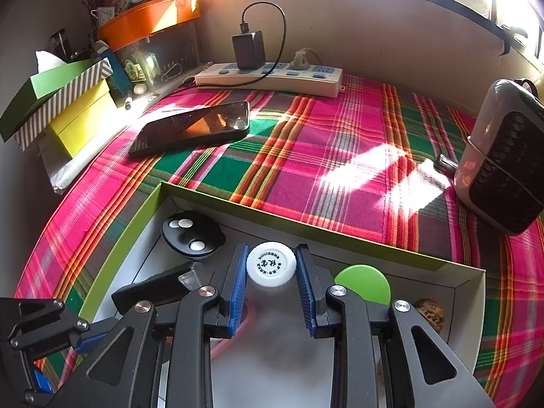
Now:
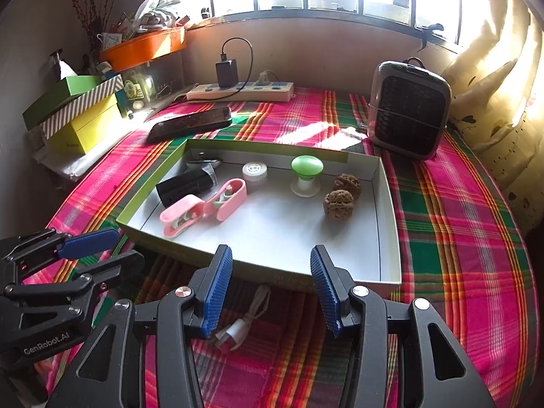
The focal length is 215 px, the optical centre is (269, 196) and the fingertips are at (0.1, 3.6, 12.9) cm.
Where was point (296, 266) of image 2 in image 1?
out of view
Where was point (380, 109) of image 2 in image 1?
[489, 159]
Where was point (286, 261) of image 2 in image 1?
out of view
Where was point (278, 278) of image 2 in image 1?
out of view
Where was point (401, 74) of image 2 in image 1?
[530, 115]
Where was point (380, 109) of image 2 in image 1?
[489, 160]
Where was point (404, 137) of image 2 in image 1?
[503, 206]
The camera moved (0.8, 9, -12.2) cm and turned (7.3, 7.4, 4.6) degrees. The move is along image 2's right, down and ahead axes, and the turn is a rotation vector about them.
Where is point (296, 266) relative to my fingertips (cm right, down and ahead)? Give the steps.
Match in image 1: out of view, so can't triangulate
Depth by eye: about 17.0 cm
Right of the camera: about 2.2 cm
Down from the camera: about 5.8 cm
Offset = (right, down, depth) - fingertips = (2.2, 5.8, 17.0) - (0.1, 3.6, 12.9) = (2.1, 2.2, 4.1) cm
Would closing now pinch that exact spot? no
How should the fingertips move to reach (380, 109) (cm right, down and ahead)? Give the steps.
Match in image 1: (489, 159)
Lens distortion: significant, but it mostly cancels in the depth
Without the rotation = (489, 159) rotated by (-7.3, -7.4, -4.6) degrees = (434, 175)
Parallax in y = 175 - 109 = 66 px
Pixels from centre = 175 - 196 = -21 px
Depth = (focal length * move down - pixels from centre * move ahead) / parallax = (215 * 9 - (-21) * (-12.2)) / 66 = (1935 - 256.2) / 66 = 1678.8 / 66 = 25.4 cm
Right of the camera: about 15.5 cm
Down from the camera: about -12.3 cm
Offset = (right, down, depth) - fingertips = (15.5, -12.3, 25.4) - (0.1, 3.6, 12.9) = (15.4, -15.9, 12.5) cm
Would closing now pinch that exact spot? no
